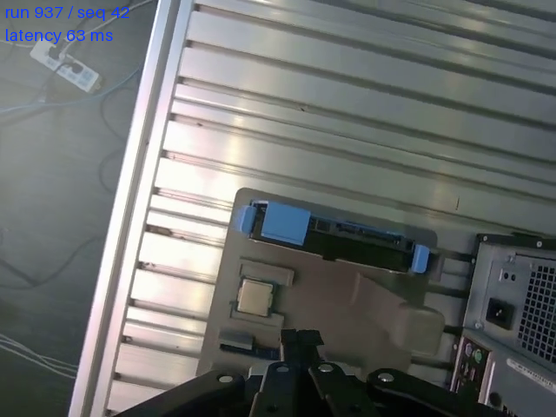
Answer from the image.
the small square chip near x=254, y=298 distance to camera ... 34 cm
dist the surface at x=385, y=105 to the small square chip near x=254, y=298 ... 24 cm
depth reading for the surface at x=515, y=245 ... 31 cm
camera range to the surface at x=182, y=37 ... 36 cm
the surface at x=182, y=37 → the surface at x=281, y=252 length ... 25 cm
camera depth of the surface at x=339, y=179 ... 37 cm
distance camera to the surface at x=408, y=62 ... 37 cm
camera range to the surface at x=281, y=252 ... 35 cm
